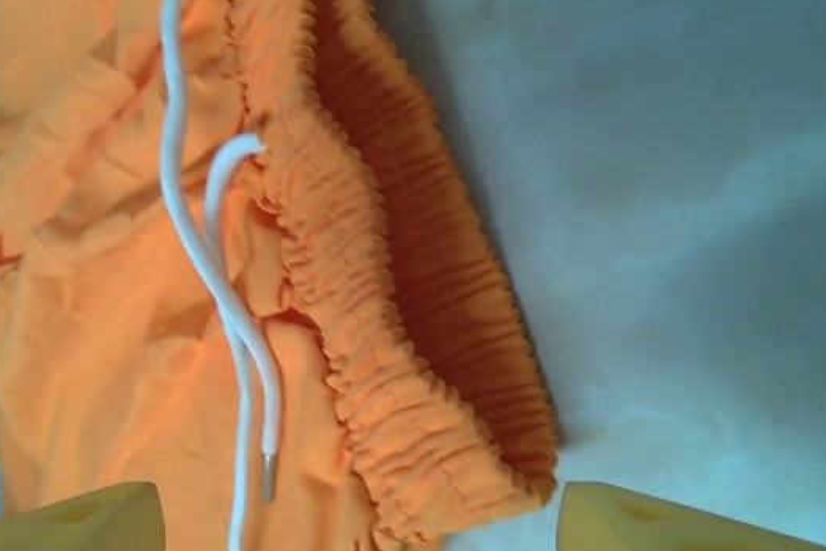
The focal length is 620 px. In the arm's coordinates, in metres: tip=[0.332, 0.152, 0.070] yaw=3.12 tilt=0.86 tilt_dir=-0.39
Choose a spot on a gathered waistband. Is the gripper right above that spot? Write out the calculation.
Gathered waistband: at (460, 414)
Where the gripper would land: (541, 421)
Error right in the picture ≈ -0.008 m
Error up in the picture ≈ 0.004 m
Picture right, in the arm's axes = (cos(yaw), sin(yaw)) = (cos(3.12), sin(3.12)) = (-1.000, 0.022)
Picture up, in the arm's axes = (-sin(yaw), cos(yaw)) = (-0.022, -1.000)
Move = error right × picture right + error up × picture up = -0.008 × (-1.000, 0.022) + 0.004 × (-0.022, -1.000) = (0.008, -0.004) m
Target = tip + move = (0.332, 0.152) + (0.008, -0.004) = (0.340, 0.148) m
Distance to move = √(0.008² + (-0.004)²) = 0.009 m
Lined up (within 0.02 m)? 0.009 < 0.02, so yes
